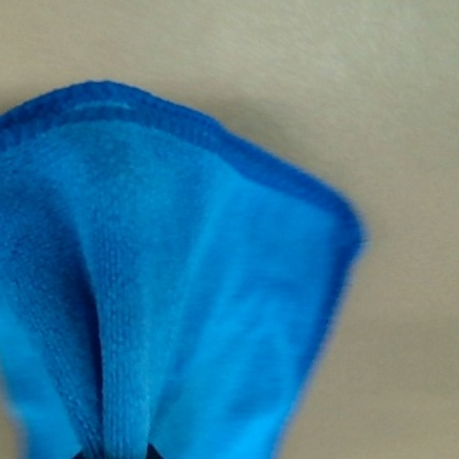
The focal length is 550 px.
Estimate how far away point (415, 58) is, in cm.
19.4
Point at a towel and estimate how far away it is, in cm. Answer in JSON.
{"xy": [151, 270], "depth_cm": 14.8}
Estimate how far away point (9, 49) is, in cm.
19.9
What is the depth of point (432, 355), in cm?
22.7
